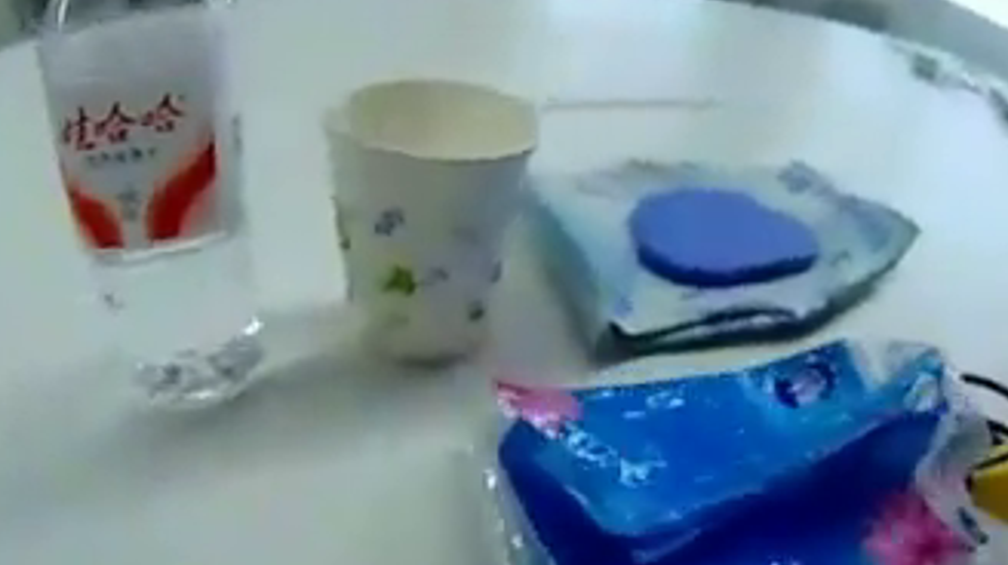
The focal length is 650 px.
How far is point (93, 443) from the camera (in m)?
0.181
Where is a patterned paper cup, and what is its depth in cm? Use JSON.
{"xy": [425, 216], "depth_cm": 17.9}
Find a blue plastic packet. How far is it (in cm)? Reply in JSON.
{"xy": [751, 508], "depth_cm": 14.2}
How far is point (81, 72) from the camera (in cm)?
11.8
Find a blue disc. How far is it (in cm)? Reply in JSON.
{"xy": [720, 244], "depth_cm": 28.9}
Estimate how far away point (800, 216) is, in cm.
33.1
